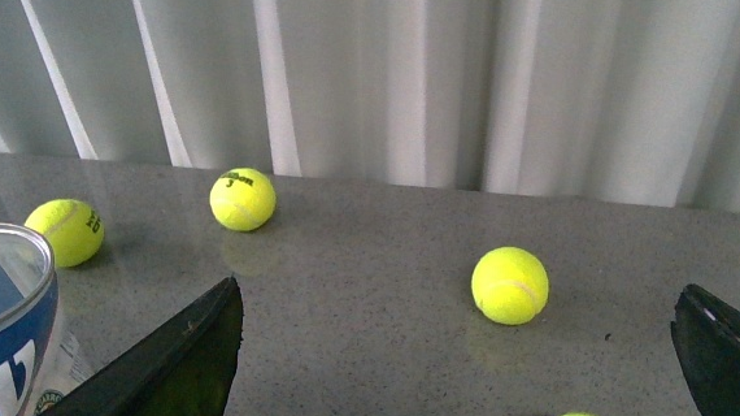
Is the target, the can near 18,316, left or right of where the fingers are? left
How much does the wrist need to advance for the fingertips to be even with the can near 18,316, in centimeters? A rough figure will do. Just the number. 8
